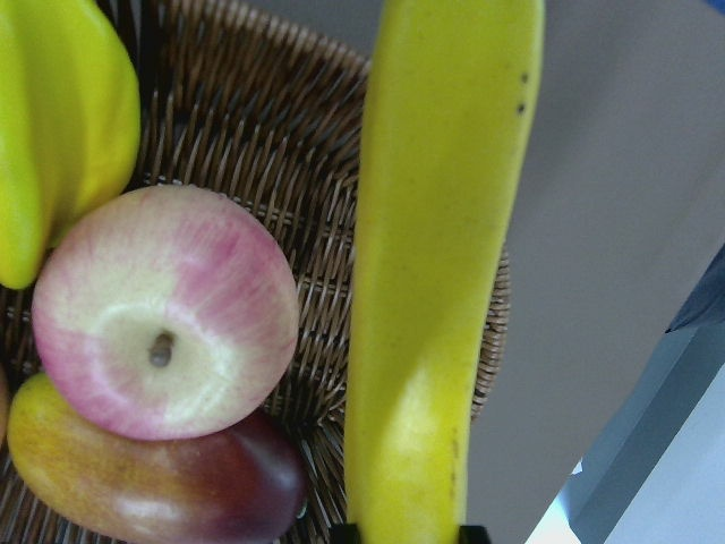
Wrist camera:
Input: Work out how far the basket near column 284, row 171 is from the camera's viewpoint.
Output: The basket near column 284, row 171 sits 0.24 m from the camera.
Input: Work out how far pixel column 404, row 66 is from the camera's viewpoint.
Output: Pixel column 404, row 66 sits 0.12 m from the camera.
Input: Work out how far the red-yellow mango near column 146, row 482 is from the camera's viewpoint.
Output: The red-yellow mango near column 146, row 482 sits 0.20 m from the camera.
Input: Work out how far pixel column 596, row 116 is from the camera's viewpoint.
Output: Pixel column 596, row 116 sits 0.26 m from the camera.
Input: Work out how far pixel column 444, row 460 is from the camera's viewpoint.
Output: Pixel column 444, row 460 sits 0.14 m from the camera.
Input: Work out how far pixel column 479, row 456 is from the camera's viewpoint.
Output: Pixel column 479, row 456 sits 0.33 m from the camera.
